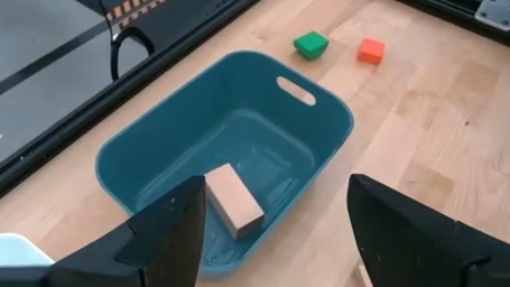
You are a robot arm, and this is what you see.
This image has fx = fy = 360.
Input: Which vertical edge of the frame is not the closest one to the teal bin seen at (159, 169), left or right?
(1) right
(2) left
Output: (1) right
Input: In a selfie-style mirrored version of this photo, is the teal bin seen at (159, 169) on the left side?
(1) no
(2) yes
Output: (1) no
